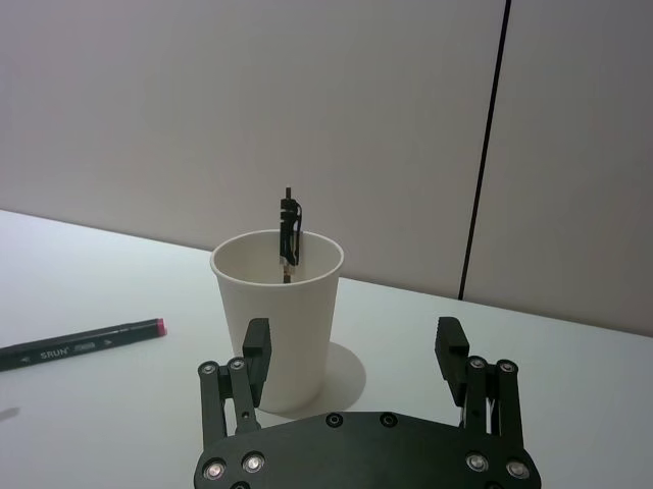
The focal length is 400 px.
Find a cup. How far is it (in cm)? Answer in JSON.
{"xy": [278, 305], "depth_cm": 23.7}
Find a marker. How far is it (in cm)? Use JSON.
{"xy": [83, 343], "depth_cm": 33.9}
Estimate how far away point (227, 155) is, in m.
0.478
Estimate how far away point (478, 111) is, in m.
0.363
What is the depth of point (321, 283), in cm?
24.1
